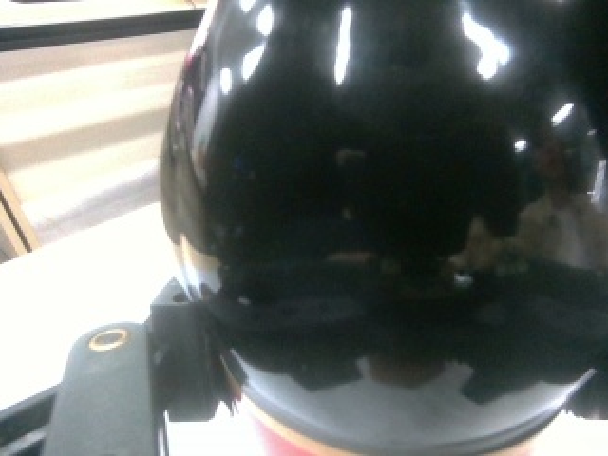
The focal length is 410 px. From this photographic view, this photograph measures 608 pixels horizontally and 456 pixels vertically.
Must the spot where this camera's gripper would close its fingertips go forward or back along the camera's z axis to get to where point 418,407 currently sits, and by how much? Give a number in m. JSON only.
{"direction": "back", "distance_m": 0.049}

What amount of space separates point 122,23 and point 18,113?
48.4cm

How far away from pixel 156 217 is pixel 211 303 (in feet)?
1.084

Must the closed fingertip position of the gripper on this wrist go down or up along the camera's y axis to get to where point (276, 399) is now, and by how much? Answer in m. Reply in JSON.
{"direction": "down", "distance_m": 0.023}

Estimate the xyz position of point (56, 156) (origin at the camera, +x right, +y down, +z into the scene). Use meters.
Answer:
(-0.709, -0.205, 1.246)

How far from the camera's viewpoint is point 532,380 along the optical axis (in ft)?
0.195

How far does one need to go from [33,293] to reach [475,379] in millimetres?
313

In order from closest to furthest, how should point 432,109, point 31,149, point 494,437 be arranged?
point 432,109 → point 494,437 → point 31,149

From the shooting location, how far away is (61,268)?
0.318 meters

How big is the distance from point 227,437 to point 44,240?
4.434ft

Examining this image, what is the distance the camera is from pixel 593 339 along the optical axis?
0.057 m

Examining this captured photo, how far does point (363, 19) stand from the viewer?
48 mm

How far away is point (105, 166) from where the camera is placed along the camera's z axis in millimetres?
1347

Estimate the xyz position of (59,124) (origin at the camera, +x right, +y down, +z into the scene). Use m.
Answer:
(-0.682, -0.291, 1.217)

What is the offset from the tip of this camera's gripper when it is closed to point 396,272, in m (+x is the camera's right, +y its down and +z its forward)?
(-0.008, -0.002, -0.060)

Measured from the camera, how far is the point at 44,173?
1245mm

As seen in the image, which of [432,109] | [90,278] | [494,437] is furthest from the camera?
[90,278]

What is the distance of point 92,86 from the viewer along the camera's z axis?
1.226m

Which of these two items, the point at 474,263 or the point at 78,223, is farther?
the point at 78,223

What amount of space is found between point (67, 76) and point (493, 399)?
1372 mm

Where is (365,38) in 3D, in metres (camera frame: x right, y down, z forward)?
(0.007, -0.022, 0.048)

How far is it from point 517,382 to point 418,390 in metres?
0.015

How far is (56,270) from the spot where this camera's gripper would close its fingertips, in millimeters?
288

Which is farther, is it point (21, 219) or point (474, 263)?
point (21, 219)

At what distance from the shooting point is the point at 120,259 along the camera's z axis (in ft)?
1.039

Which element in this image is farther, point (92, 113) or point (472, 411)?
point (92, 113)

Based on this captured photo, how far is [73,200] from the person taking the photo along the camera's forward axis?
1.323 metres
